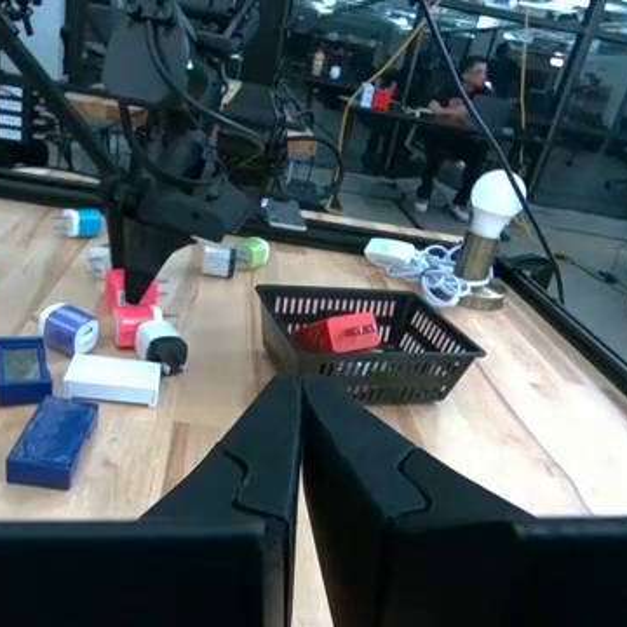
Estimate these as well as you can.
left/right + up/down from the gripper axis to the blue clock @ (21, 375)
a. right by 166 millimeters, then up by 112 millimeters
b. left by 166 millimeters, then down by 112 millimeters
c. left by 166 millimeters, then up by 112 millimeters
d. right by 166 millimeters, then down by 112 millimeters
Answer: b. left by 166 millimeters, then down by 112 millimeters
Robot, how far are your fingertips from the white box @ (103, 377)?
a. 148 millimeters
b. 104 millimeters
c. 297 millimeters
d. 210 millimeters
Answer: c. 297 millimeters
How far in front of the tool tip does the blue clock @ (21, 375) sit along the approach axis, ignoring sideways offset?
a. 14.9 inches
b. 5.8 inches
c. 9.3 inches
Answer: c. 9.3 inches
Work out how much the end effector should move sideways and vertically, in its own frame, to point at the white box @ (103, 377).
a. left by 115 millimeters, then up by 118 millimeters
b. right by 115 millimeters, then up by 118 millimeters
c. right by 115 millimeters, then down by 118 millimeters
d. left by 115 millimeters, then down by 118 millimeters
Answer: d. left by 115 millimeters, then down by 118 millimeters
